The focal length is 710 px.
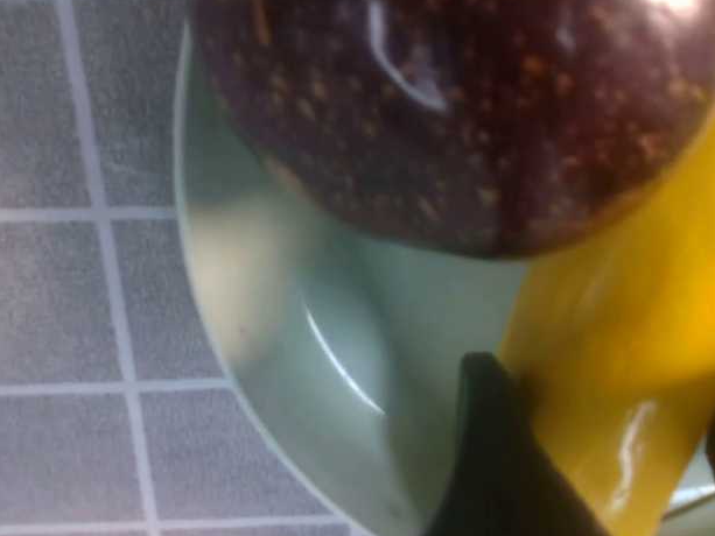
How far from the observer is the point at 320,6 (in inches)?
3.08

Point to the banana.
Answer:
(621, 324)

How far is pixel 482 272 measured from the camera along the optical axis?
0.142 m

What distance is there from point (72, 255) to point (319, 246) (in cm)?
4.9

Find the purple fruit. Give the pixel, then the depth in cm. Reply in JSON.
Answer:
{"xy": [447, 91], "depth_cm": 8.0}

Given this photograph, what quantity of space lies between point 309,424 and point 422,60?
0.088 m

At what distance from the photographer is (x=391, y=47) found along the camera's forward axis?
7.9 cm

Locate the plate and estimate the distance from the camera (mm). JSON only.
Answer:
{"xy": [329, 337], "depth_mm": 145}

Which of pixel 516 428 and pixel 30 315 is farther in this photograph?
pixel 30 315

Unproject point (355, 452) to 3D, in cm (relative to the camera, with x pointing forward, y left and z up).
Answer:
(14.9, 0.0, -3.9)

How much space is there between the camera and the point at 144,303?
0.480 feet

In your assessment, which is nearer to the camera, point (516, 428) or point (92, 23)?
point (516, 428)

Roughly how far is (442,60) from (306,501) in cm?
11.8

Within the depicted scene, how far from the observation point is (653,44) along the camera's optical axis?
0.079 m

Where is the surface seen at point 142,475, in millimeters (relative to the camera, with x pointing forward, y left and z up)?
(161, 49, -48)

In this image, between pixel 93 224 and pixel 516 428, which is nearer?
pixel 516 428

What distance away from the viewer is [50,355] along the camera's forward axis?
14.9 cm

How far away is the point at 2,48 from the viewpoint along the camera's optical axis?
0.413 ft

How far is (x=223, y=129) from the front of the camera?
0.409ft

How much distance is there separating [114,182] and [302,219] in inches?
1.45
